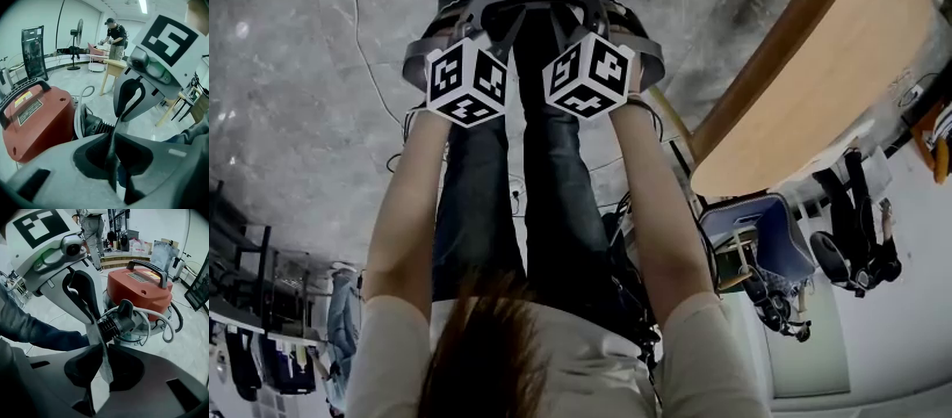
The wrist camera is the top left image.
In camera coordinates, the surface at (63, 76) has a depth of 122.9 centimeters.
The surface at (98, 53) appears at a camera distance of 196.4 centimeters.
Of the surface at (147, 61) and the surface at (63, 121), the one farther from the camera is the surface at (63, 121).
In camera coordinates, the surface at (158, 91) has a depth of 8.2 centimeters.
